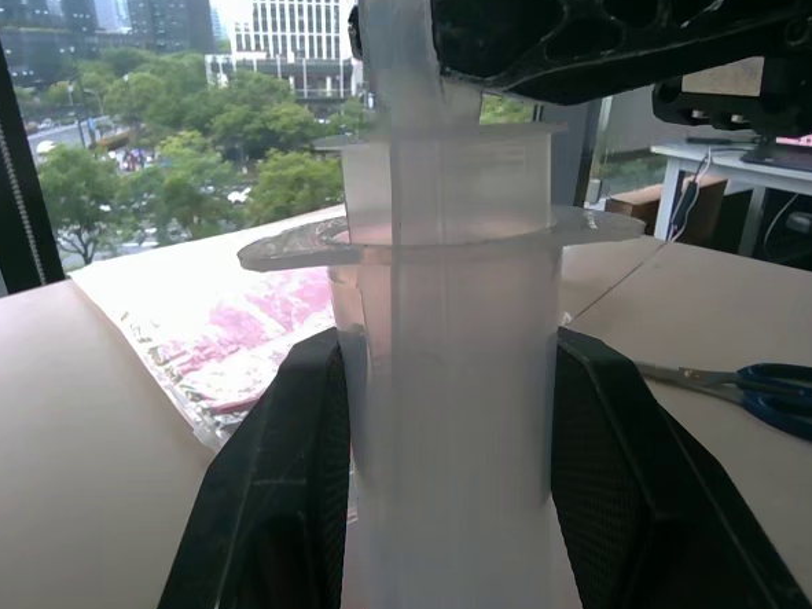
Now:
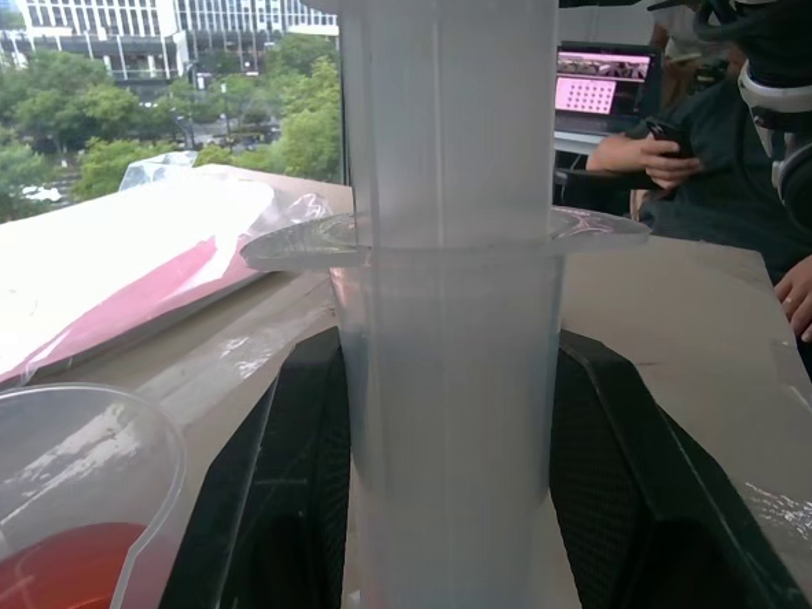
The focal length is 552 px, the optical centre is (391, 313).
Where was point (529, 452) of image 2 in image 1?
on the gripper
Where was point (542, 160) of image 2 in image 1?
moved
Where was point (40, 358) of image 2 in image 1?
hidden
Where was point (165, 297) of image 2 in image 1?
hidden
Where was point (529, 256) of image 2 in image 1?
moved
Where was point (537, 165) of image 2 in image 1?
moved
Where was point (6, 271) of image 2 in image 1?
[236, 273]
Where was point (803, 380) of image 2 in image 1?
out of view
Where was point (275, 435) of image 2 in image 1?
on the gripper
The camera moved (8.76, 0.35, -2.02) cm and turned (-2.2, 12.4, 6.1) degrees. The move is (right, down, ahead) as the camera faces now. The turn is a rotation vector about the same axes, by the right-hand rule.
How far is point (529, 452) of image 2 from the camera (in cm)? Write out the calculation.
Match in image 1: it moves with the camera, so can't triangulate
Estimated depth ≈ 8.5 cm
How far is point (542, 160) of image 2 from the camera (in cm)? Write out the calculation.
Match in image 1: it moved, so can't triangulate
Estimated depth ≈ 7.3 cm
